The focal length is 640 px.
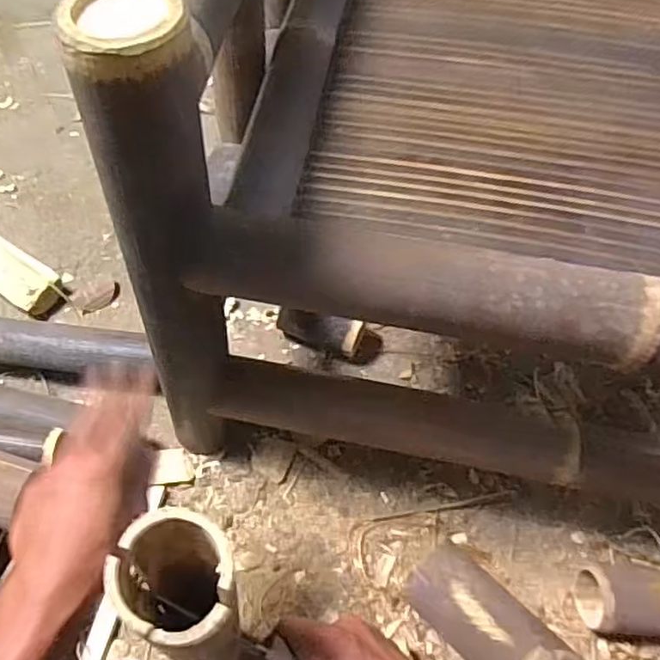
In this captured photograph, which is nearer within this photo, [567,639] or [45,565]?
[45,565]

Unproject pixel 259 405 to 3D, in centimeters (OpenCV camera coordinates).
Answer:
(-7.2, 7.7, 63.0)

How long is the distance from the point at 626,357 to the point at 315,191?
0.858ft

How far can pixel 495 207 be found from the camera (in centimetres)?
53.4

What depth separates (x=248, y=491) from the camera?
0.717m

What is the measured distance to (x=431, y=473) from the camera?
2.444 feet

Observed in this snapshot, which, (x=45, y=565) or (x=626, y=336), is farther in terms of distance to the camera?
(x=626, y=336)

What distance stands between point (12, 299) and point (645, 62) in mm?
767

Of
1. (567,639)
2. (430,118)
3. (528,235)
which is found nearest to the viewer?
(528,235)

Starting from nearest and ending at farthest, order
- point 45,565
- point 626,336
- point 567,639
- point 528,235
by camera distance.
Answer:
point 45,565 < point 626,336 < point 528,235 < point 567,639

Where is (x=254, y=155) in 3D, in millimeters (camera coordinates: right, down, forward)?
(-66, -144, 547)

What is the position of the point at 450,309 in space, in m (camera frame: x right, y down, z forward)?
(0.082, -0.012, 0.465)

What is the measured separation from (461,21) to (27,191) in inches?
26.65

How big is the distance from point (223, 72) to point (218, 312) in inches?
9.12

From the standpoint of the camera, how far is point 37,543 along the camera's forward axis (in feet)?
1.261

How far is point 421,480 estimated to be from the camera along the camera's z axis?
74.2 cm

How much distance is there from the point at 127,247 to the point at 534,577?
540mm

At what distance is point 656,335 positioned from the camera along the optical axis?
46.2 centimetres

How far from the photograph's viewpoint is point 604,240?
1.718 ft

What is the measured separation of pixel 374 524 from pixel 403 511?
0.123 feet

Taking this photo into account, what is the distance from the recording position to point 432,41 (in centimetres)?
63.8

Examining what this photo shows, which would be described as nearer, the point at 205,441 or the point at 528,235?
the point at 528,235

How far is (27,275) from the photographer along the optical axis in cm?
85.0
